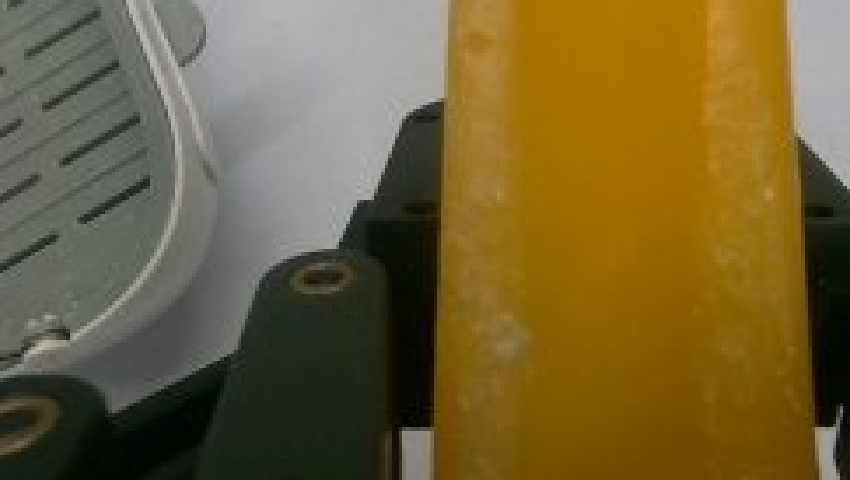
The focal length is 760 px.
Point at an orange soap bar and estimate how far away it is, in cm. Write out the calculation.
Pixel: (620, 180)
Endpoints: (442, 178), (799, 178)
Apparent span = 799 - 442 = 357 px
Physical span ~ 3.5 cm
Depth = focal length * physical span / apparent span = 760 * 3.5 / 357 = 7.5 cm
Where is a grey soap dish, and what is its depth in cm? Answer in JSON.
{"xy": [12, 120], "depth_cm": 19.0}
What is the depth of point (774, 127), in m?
0.075
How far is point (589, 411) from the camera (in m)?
0.068
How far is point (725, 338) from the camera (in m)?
0.070
